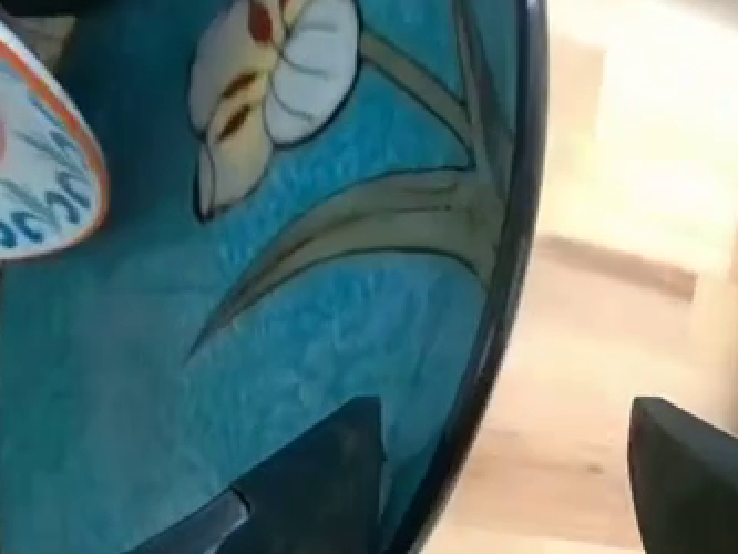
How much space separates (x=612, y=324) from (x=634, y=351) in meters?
0.017

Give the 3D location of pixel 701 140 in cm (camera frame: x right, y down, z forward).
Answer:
(15.8, -6.5, 32.8)

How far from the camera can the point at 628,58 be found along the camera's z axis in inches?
12.67

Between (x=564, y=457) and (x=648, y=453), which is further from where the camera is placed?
(x=564, y=457)

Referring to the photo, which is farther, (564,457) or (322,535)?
(564,457)

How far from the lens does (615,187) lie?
319 millimetres

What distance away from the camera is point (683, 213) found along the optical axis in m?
0.325

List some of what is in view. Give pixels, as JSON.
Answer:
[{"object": "flower", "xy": [267, 289]}]

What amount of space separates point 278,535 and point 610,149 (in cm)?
29.1

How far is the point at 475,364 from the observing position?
0.100m

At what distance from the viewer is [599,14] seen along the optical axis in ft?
1.049

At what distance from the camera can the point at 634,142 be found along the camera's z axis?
1.053 ft

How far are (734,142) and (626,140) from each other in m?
0.060

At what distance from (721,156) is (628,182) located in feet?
0.174

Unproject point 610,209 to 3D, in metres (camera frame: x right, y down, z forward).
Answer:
(0.110, -0.031, 0.318)

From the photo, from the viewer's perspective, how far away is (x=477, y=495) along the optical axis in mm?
302

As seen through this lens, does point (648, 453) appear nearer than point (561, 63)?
Yes

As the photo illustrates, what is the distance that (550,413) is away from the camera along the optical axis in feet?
1.015
